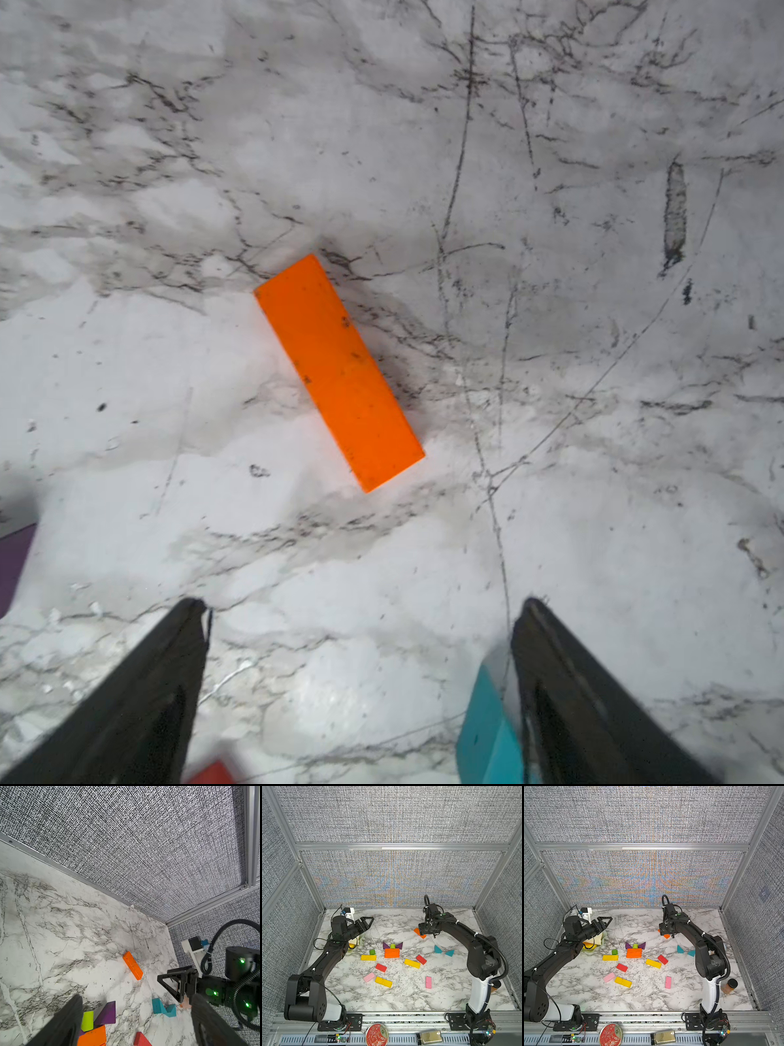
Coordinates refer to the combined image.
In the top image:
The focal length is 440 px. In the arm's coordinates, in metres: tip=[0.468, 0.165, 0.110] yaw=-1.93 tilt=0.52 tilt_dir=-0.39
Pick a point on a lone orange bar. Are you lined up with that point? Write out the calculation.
Lone orange bar: pixel (339, 371)
Going straight down, the gripper lands at: (362, 521)
Error right in the picture ~ -0.010 m
Error up in the picture ~ 0.058 m
Picture right, in the arm's axes = (cos(yaw), sin(yaw)) = (cos(-1.93), sin(-1.93)) = (-0.352, -0.936)
Picture up, in the arm's axes = (-sin(yaw), cos(yaw)) = (0.936, -0.352)
Move = error right * picture right + error up * picture up = -0.010 * (-0.352, -0.936) + 0.058 * (0.936, -0.352) = (0.058, -0.011) m
Target = tip + move = (0.468, 0.165) + (0.058, -0.011) = (0.526, 0.154) m
Length of the move = sqrt(0.058**2 + (-0.011)**2) = 0.059 m
Lined up (within 0.02 m)? 0.059 >= 0.02, so no
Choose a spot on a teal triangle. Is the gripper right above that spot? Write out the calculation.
Teal triangle: pixel (486, 733)
Going straight down, the gripper lands at: (362, 521)
Error right in the picture ~ 0.048 m
Error up in the picture ~ -0.071 m
Picture right, in the arm's axes = (cos(yaw), sin(yaw)) = (cos(-1.93), sin(-1.93)) = (-0.352, -0.936)
Picture up, in the arm's axes = (-sin(yaw), cos(yaw)) = (0.936, -0.352)
Move = error right * picture right + error up * picture up = 0.048 * (-0.352, -0.936) + (-0.071) * (0.936, -0.352) = (-0.083, -0.020) m
Target = tip + move = (0.468, 0.165) + (-0.083, -0.020) = (0.385, 0.145) m
Length of the move = sqrt((-0.083)**2 + (-0.020)**2) = 0.085 m
Lined up (within 0.02 m)? 0.085 >= 0.02, so no
